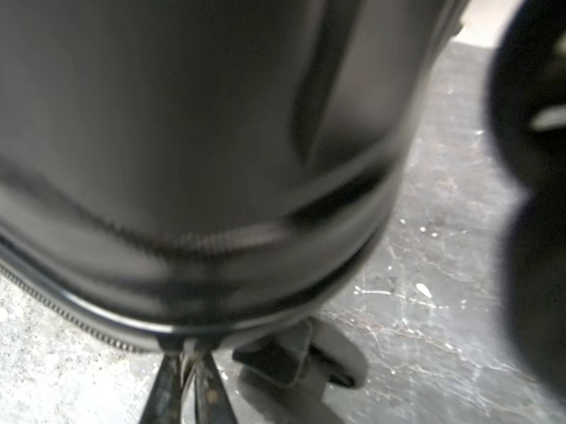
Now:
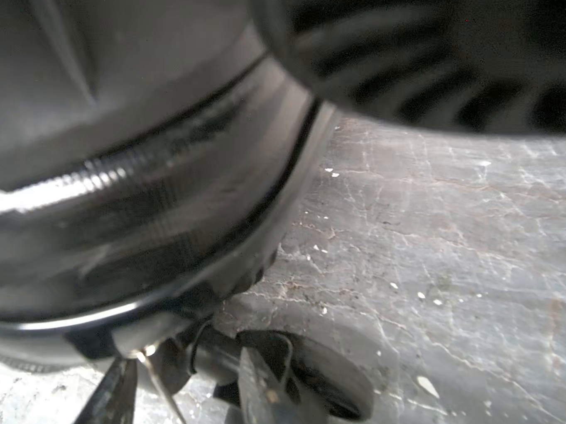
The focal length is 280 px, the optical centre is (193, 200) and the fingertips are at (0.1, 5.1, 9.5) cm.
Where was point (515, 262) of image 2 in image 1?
[491, 210]
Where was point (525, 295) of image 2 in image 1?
[496, 233]
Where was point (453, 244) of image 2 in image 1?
[448, 193]
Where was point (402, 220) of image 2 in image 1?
[411, 172]
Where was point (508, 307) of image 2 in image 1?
[483, 240]
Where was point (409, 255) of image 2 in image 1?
[415, 200]
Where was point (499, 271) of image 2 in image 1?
[480, 215]
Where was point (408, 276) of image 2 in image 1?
[414, 214]
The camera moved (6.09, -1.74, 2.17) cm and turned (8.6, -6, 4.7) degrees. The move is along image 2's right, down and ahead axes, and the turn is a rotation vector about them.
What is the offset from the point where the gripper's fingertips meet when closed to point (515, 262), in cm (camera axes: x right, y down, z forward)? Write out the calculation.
Match in image 1: (491, 210)
Lens distortion: small
Corrected for the turn = (491, 210) rotated by (-8.6, 6, -4.7) degrees = (567, 227)
Shift in x = 567 - 515 = 52 px
Pixels from centre = 567 - 193 = 374 px
Depth = (focal length * move right - pixels from centre * move ahead) / shift = (280 * 6.09 - 374 * 2.17) / 52 = (1705.2 - 811.58) / 52 = 893.62 / 52 = 17.2 cm
Right of the camera ≈ 19.9 cm
Down from the camera ≈ 3.6 cm
From the fingertips = (right, down, depth) - fingertips = (19.9, 3.6, 17.2) - (0.1, 5.1, 9.5) = (19.8, -1.5, 7.7) cm
Is that point where the fingertips would close? no
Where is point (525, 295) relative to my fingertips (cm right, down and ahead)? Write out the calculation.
Match in image 1: (496, 233)
Lens distortion: small
Corrected for the turn = (496, 233) rotated by (-8.6, 6, -4.7) degrees = (581, 254)
Shift in x = 581 - 525 = 56 px
Pixels from centre = 581 - 193 = 388 px
Depth = (focal length * move right - pixels from centre * move ahead) / shift = (280 * 6.09 - 388 * 2.17) / 56 = (1705.2 - 841.96) / 56 = 863.24 / 56 = 15.4 cm
Right of the camera ≈ 18.4 cm
Down from the camera ≈ 4.9 cm
From the fingertips = (right, down, depth) - fingertips = (18.4, 4.9, 15.4) - (0.1, 5.1, 9.5) = (18.3, -0.2, 5.9) cm
Is that point where the fingertips would close? no
